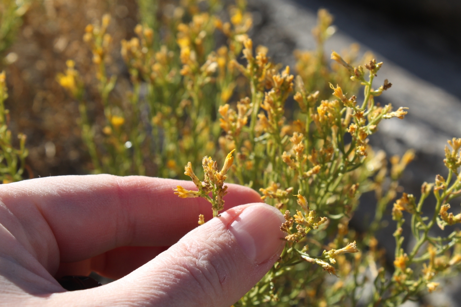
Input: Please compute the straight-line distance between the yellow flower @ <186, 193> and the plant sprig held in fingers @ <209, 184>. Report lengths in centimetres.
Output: 0.6 centimetres
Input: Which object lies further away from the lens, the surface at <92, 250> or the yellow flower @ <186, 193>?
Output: the surface at <92, 250>
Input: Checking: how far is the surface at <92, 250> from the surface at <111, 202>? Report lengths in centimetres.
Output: 1.6 centimetres
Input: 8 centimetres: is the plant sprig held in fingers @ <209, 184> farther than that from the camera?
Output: yes
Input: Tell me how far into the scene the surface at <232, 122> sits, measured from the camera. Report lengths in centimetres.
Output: 16.3 centimetres
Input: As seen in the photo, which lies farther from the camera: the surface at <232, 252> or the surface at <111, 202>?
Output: the surface at <111, 202>
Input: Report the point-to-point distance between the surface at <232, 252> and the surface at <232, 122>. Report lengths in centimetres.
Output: 4.0 centimetres
